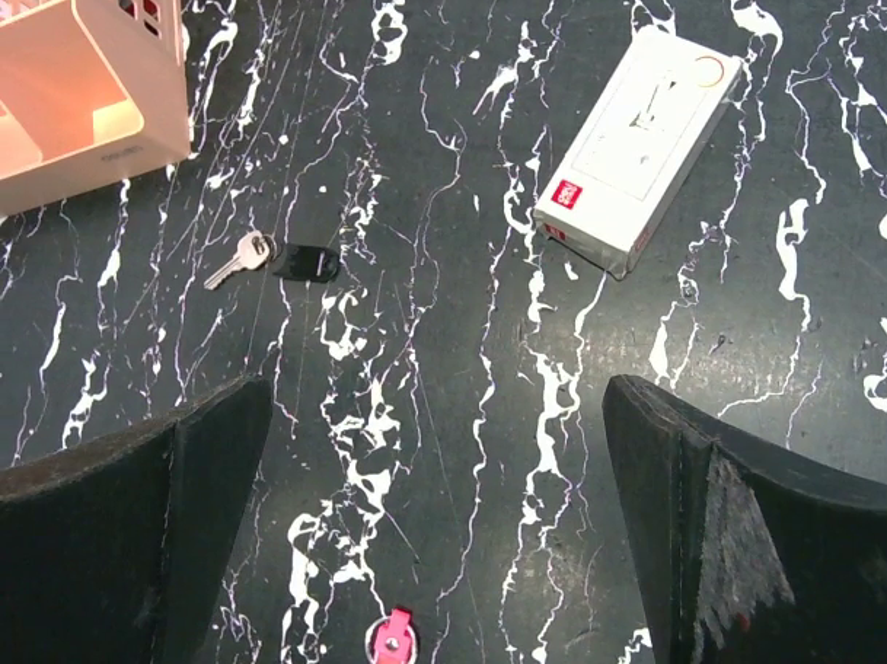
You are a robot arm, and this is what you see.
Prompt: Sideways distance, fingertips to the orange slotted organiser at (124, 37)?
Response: 20.2 centimeters left

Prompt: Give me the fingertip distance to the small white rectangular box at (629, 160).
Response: 18.4 centimeters

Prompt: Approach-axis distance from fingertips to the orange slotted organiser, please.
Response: 28.4 centimeters

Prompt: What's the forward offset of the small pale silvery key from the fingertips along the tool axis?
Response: 18.8 centimeters

